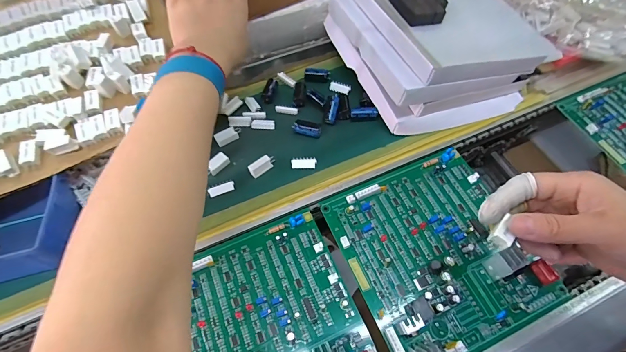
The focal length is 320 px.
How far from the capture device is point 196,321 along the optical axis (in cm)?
29.8

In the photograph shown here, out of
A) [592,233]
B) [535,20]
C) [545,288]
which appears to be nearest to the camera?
[592,233]

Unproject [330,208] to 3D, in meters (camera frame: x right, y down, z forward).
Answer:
(0.020, 0.035, 0.352)

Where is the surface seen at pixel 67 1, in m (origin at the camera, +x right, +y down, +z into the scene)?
(-0.293, -0.209, 0.390)

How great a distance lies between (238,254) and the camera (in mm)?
328

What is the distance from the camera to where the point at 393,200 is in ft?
1.159

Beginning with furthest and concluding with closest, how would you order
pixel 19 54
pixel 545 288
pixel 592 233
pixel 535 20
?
pixel 535 20
pixel 19 54
pixel 545 288
pixel 592 233

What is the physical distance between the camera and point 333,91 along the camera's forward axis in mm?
432

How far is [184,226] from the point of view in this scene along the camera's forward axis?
19.7cm

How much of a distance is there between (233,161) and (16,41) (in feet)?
0.900

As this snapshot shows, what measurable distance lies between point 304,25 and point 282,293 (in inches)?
14.00

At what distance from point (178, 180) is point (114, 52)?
10.10 inches

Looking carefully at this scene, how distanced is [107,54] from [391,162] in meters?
0.341

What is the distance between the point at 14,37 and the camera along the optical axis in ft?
1.207

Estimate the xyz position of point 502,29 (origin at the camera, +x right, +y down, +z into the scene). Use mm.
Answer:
(245, -190, 413)

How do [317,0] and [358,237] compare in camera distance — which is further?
[317,0]

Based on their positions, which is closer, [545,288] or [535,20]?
[545,288]

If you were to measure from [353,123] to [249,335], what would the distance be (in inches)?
10.12

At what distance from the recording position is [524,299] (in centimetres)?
30.0

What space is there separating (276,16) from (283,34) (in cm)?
2.9

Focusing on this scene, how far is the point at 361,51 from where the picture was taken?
0.384 meters

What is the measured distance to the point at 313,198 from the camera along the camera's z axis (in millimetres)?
355

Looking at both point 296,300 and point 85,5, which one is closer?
point 296,300
